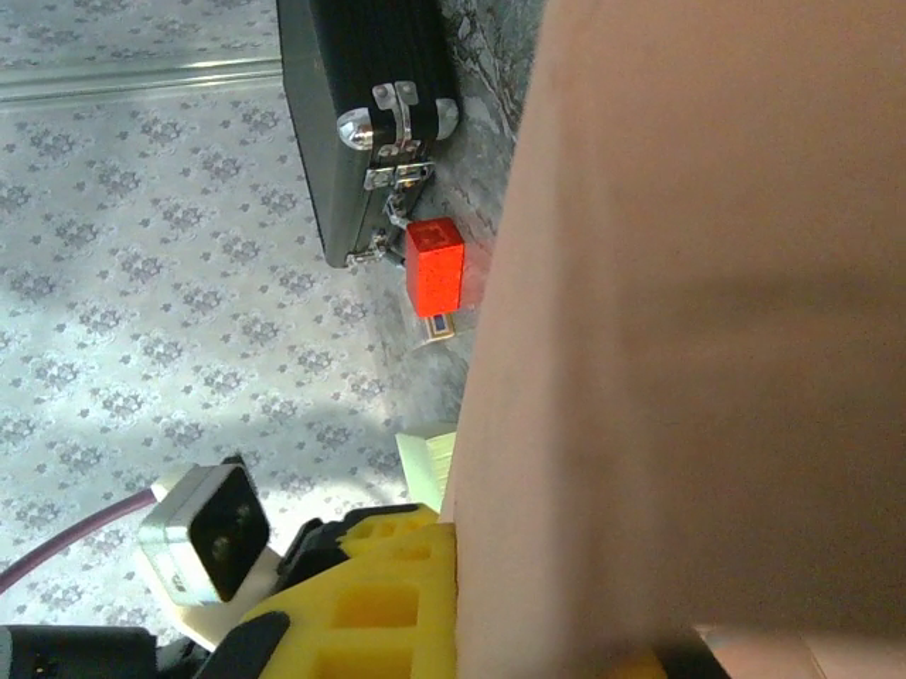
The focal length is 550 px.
### What width must the gripper clear to close on the red block? Give it in cm.
3.6cm

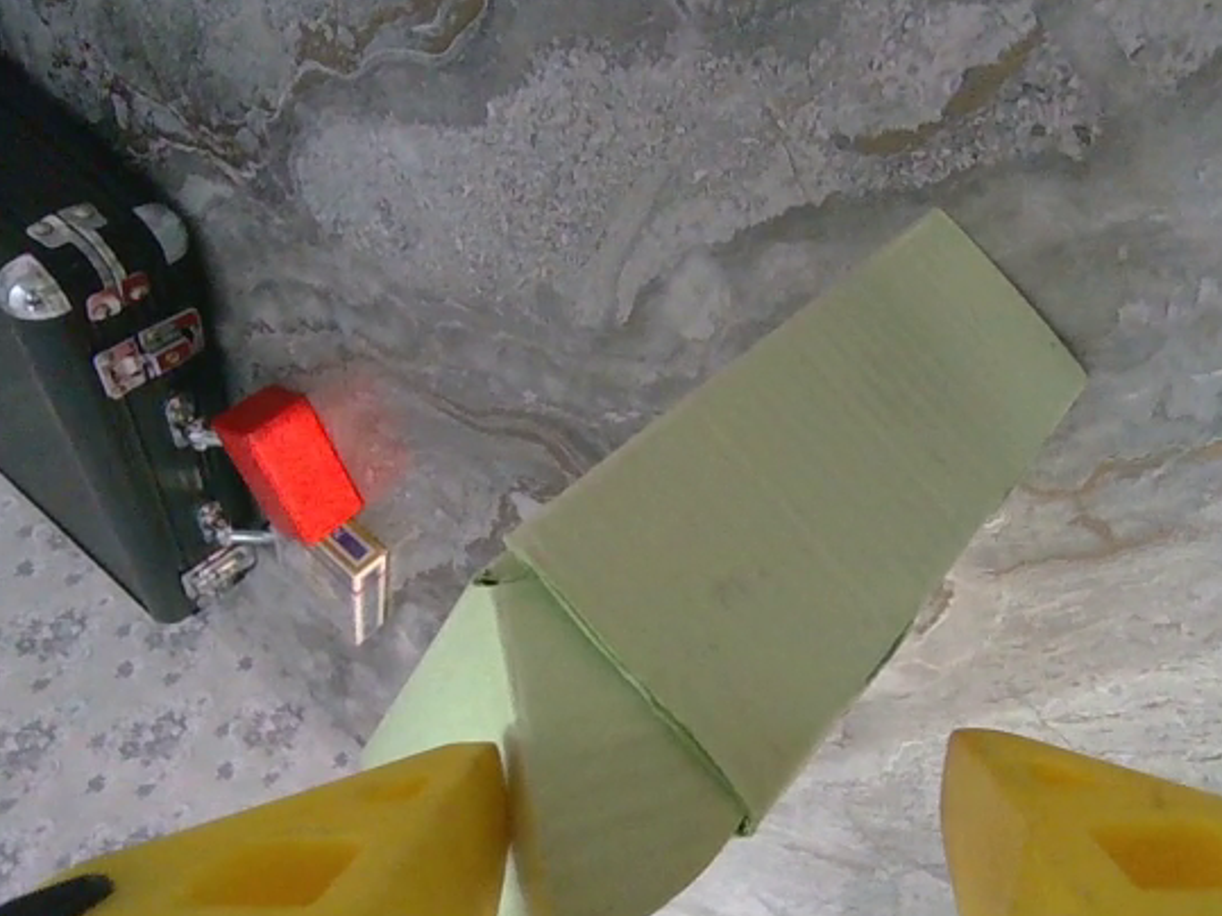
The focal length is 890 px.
### What width must the gripper clear to close on the cardboard? Give it in cm.
4.0cm

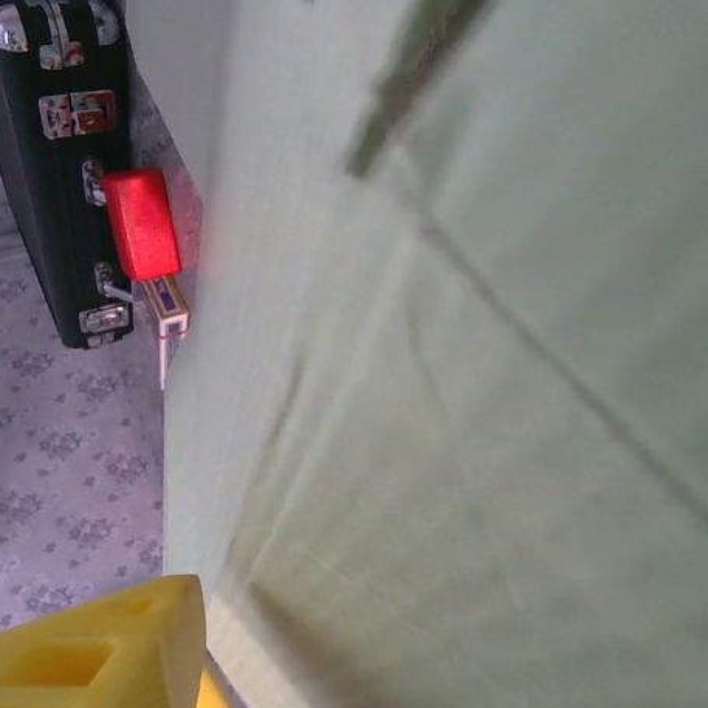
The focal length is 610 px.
### What width must the gripper clear to close on the small red block? Give it in cm.
3.4cm

